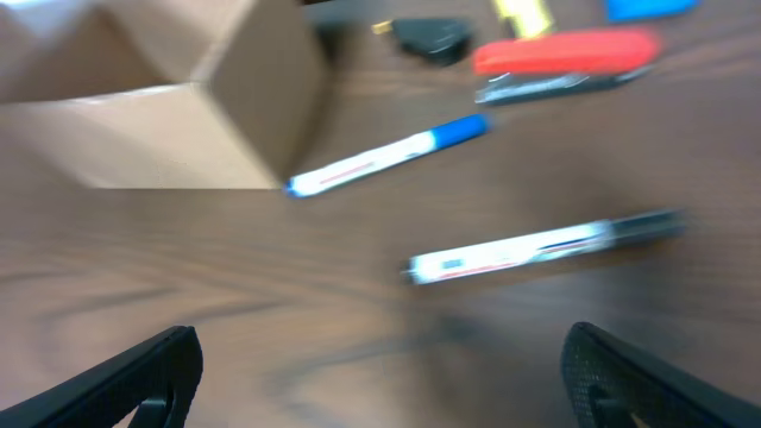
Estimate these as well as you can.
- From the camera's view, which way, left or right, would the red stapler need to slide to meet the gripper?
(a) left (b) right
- (a)
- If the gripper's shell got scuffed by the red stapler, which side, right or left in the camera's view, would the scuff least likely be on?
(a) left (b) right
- (a)
